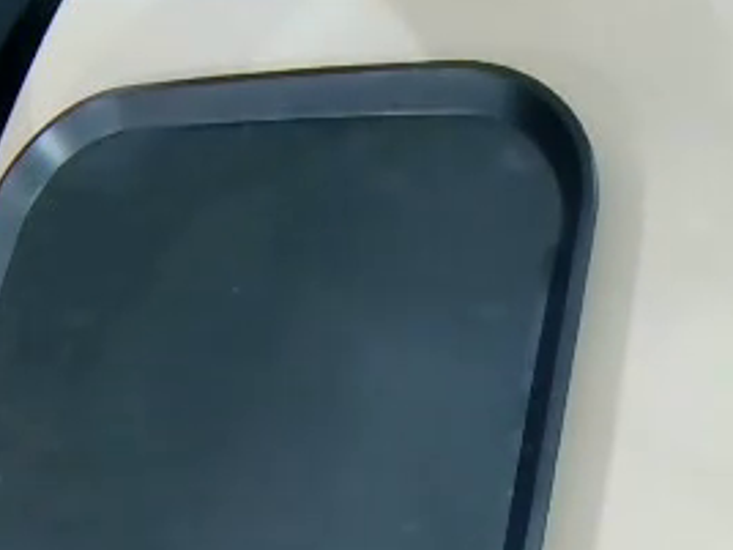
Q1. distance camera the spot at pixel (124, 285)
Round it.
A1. In camera coordinates, the spot at pixel (124, 285) has a depth of 15 in.

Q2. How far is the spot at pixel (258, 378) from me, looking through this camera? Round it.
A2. The camera is separated from the spot at pixel (258, 378) by 13 in.

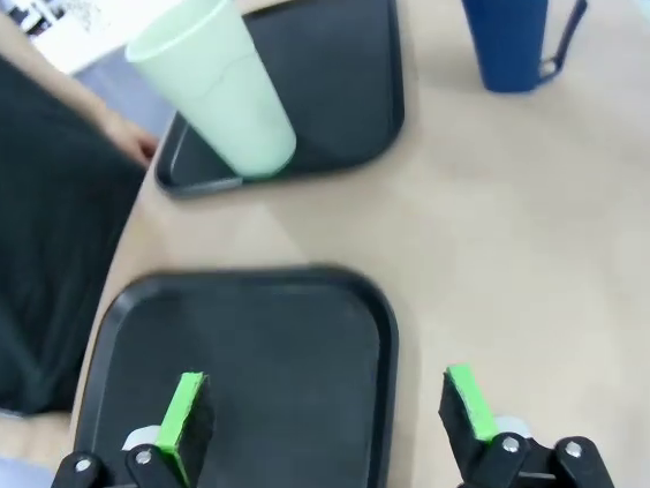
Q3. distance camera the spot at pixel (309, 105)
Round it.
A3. In camera coordinates, the spot at pixel (309, 105) has a depth of 16 in.

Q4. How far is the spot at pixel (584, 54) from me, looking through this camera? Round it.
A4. The camera is separated from the spot at pixel (584, 54) by 13 in.

